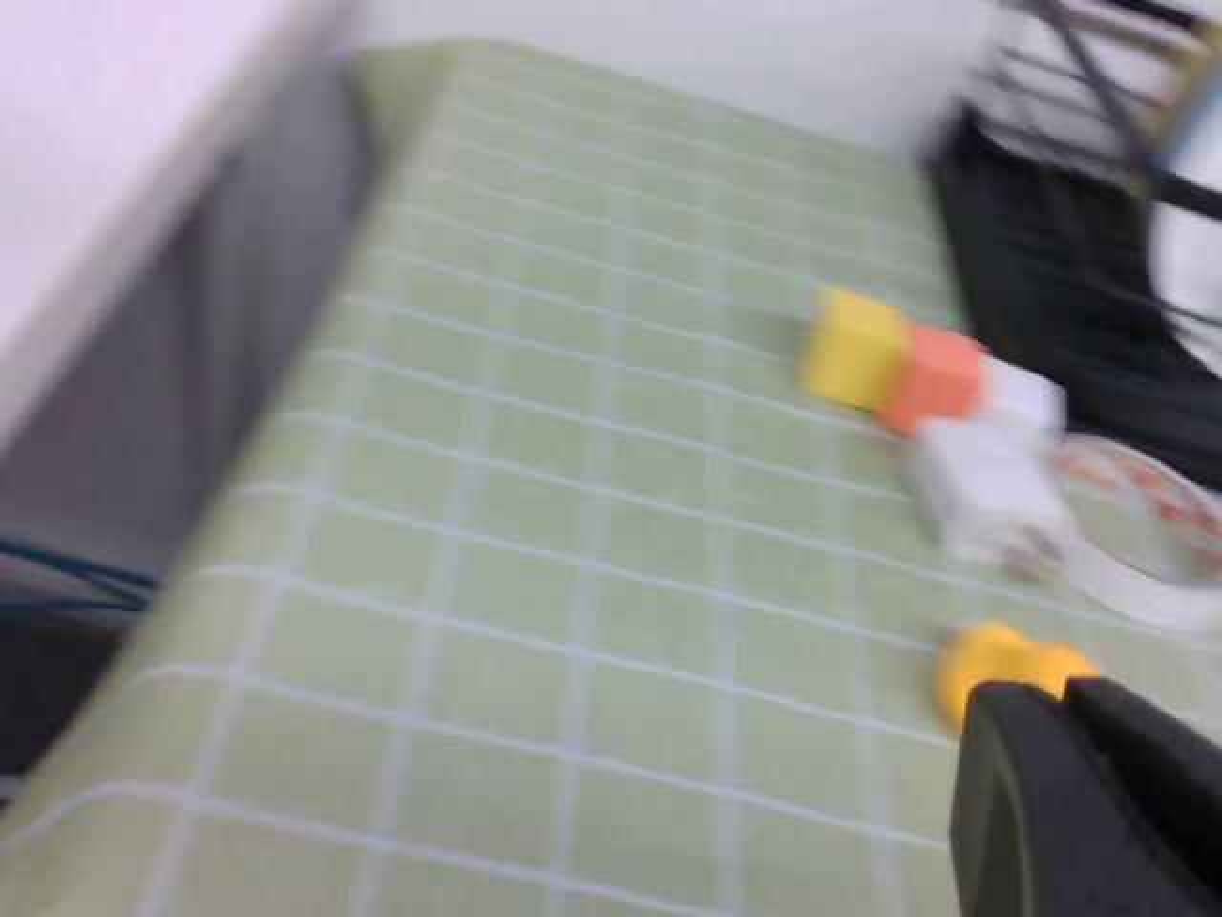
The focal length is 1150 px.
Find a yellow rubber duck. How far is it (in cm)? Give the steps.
Location: (990, 650)
Edge pixels: (938, 689), (1065, 646)
Size in pixels = √((1065 − 938)² + (689 − 646)²) = 134 px
Real size ≈ 4.3 cm
Distance from the camera = focal length × real size / size in pixels = 1150 × 4.3 / 134 = 36.9 cm
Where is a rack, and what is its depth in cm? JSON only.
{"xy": [1045, 218], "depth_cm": 67.6}
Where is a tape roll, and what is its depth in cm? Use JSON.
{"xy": [1177, 602], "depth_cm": 45.4}
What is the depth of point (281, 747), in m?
0.32
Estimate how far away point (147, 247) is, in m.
0.52
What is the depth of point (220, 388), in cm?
89.8
